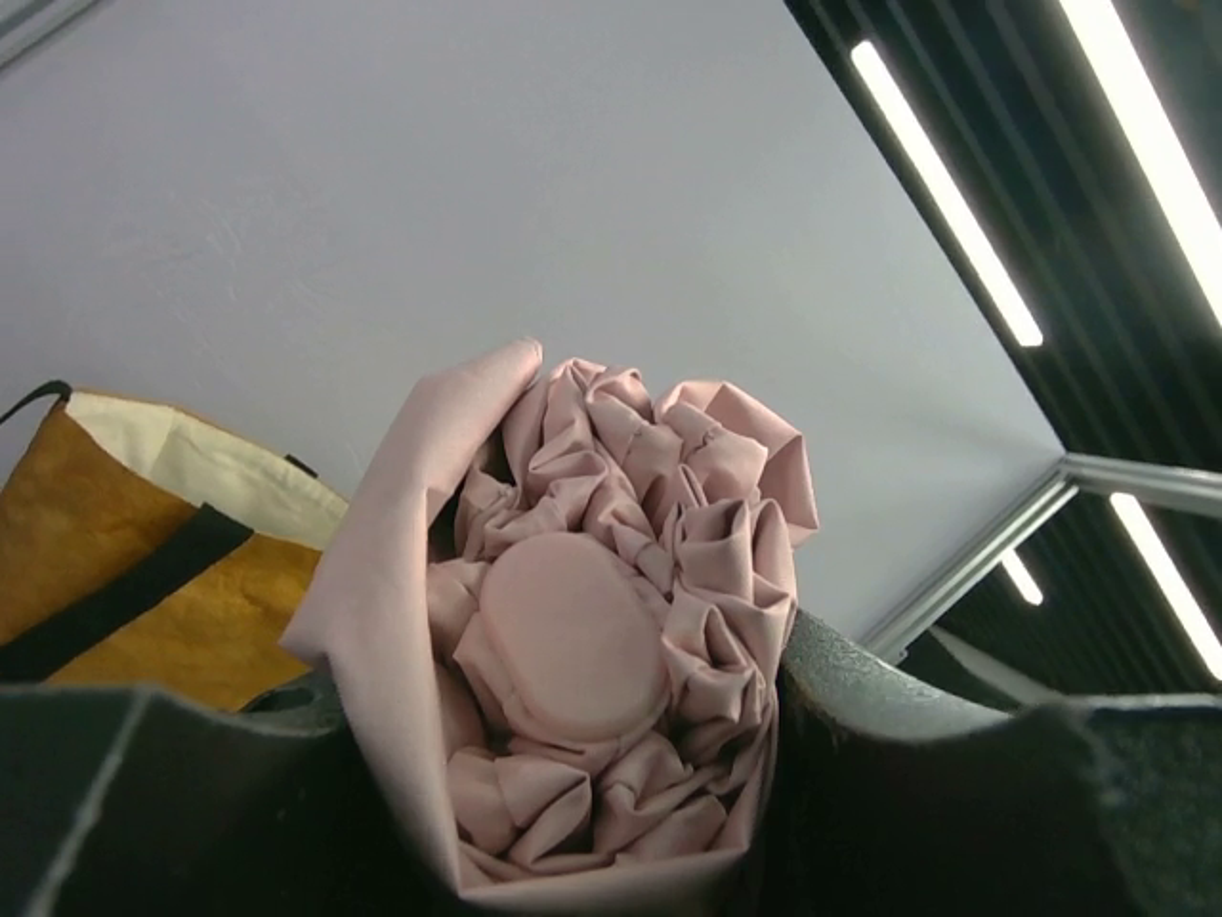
### From the image, estimate how long the oval pink end cap really is.
Around 2.5 cm

### Need depth of the closing strap at column 210, row 535 from the camera.
Around 41.4 cm

### At what distance from the camera does the oval pink end cap appear?
Around 8.5 cm

### Estimate the real-world distance between the oval pink end cap at column 575, row 639 and the pink fabric at column 608, row 606.
Around 0.5 cm

### What would you say the width of the oval pink end cap is?
Around 1.7 cm

